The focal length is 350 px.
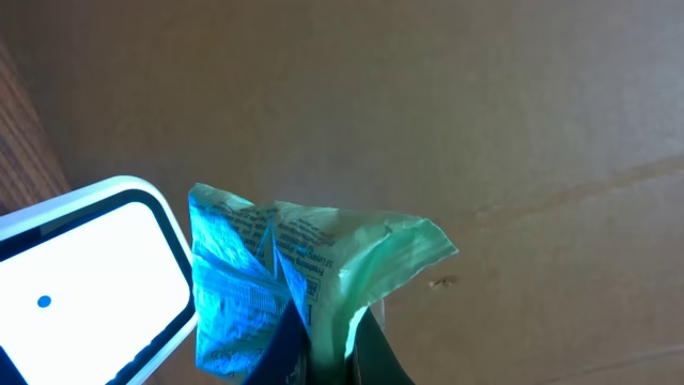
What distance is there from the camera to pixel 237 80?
0.787ft

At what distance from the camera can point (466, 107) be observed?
232mm

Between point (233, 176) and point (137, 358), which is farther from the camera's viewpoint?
point (233, 176)

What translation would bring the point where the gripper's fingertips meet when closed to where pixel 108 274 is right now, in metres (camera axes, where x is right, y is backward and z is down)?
(-0.095, -0.047, 0.000)

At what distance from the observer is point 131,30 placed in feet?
0.791

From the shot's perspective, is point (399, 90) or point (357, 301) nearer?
point (357, 301)

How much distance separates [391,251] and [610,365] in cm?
27.3

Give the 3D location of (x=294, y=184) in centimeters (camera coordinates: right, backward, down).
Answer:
(-3.1, -24.5, -0.5)

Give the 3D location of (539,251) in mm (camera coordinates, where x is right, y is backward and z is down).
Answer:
(140, -241, 43)

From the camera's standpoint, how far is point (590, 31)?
0.726ft

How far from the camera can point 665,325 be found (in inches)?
9.62

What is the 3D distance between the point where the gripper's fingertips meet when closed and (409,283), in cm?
16.6

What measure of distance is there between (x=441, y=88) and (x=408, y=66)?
26 mm

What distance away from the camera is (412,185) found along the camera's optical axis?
9.46 inches

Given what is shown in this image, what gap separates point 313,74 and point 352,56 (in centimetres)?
2.9

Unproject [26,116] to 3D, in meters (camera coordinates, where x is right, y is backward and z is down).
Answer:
(-0.197, -0.217, -0.047)

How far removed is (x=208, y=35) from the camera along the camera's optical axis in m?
0.238

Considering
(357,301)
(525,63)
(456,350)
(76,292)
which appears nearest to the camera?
(357,301)

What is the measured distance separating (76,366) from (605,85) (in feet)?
1.041

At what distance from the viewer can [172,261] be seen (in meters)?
0.170

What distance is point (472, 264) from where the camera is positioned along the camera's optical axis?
24.5cm

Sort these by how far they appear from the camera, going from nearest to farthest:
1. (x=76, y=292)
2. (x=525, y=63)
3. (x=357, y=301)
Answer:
(x=357, y=301)
(x=76, y=292)
(x=525, y=63)

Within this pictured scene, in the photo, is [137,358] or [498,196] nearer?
[137,358]

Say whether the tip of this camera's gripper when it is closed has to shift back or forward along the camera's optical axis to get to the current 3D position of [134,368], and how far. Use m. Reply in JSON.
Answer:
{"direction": "forward", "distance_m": 0.048}

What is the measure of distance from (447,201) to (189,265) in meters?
0.167

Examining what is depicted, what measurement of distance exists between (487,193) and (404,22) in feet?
0.418

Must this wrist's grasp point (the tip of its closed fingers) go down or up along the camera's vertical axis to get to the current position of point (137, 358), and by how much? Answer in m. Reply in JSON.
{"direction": "down", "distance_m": 0.036}
